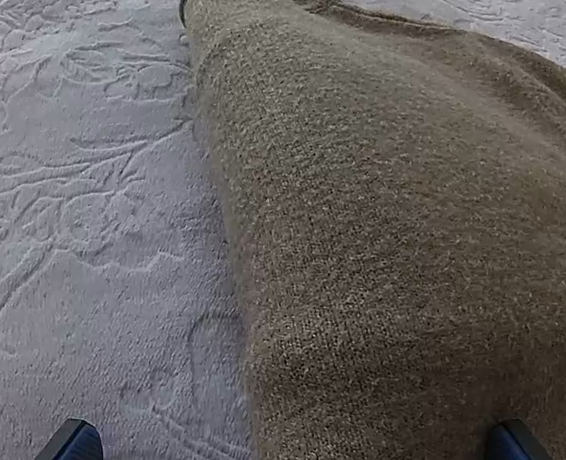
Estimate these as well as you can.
Is the spot at pixel (81,225) nearer to the camera than the brown knit garment at (430,253), or the other way round?
Answer:
brown knit garment at (430,253)
Between the spot at pixel (447,164) and the spot at pixel (317,289), what's closest to the camera?
Answer:
spot at pixel (317,289)
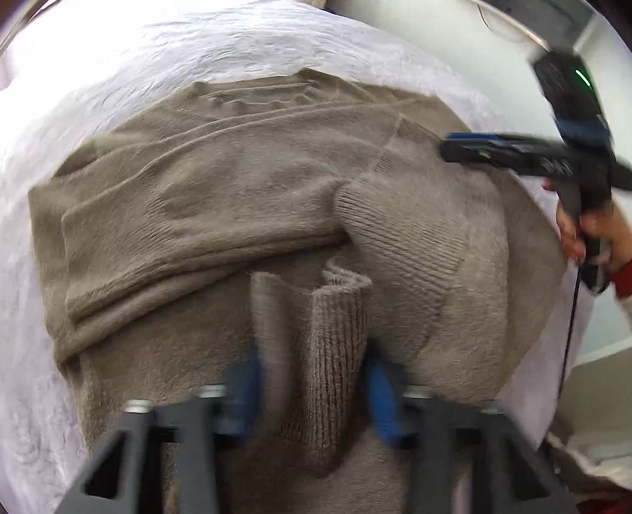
Is the brown knit sweater at (214,200) nearer to the camera than the ribbed hem at (334,325), or the other way round?
Answer:
ribbed hem
Between the spot at pixel (324,135) and the spot at pixel (235,370), what's closest to the camera?
Answer:
spot at pixel (235,370)
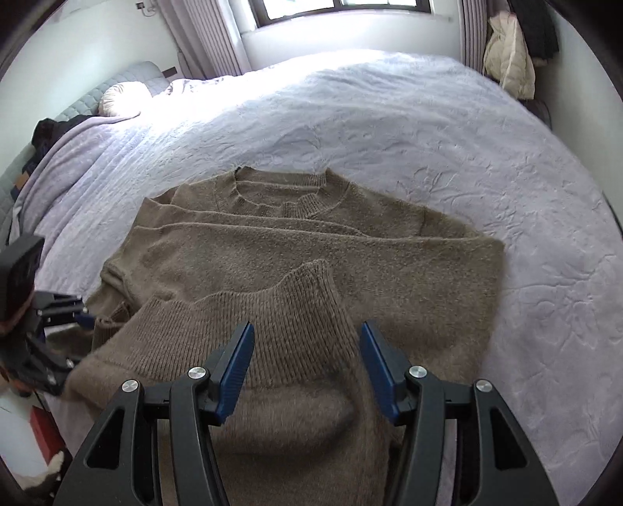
Is the spot at pixel (237,156) nearer to the camera than the pale lavender textured bedspread at (428,136), or the other way round?
Answer:
pale lavender textured bedspread at (428,136)
Between the spot at pixel (449,362) and the spot at pixel (118,160), what's closest to the camera?
Answer:
spot at pixel (449,362)
